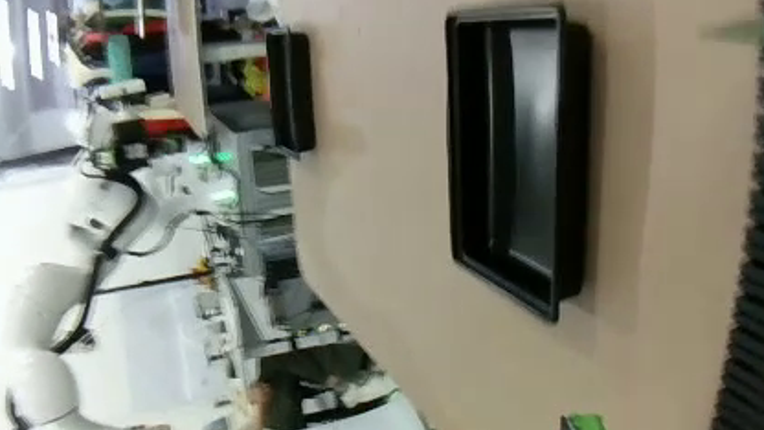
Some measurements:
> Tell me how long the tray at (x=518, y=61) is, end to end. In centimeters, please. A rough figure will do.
I'd put the tray at (x=518, y=61) at 19 cm.
